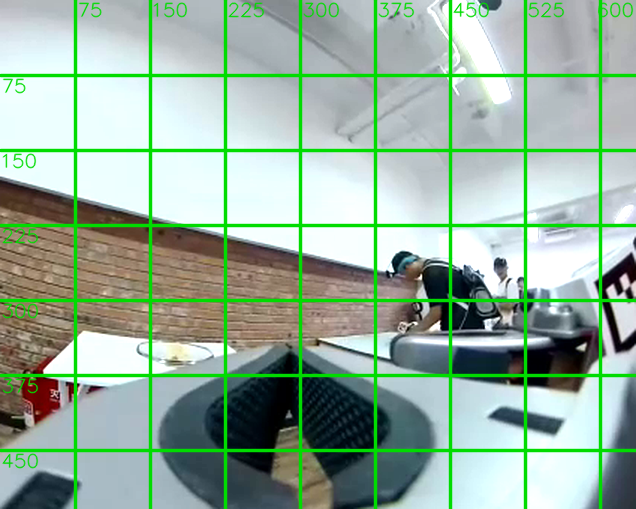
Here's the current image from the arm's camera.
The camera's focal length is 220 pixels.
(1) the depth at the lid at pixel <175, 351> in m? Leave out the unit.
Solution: 0.85
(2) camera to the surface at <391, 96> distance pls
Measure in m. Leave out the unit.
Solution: 1.86
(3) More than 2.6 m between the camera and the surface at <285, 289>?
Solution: no
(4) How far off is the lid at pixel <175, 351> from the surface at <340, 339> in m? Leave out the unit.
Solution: 1.46
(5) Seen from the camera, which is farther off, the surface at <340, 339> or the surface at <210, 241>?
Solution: surface at <340, 339>
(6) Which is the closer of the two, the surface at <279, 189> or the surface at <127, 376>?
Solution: surface at <127, 376>
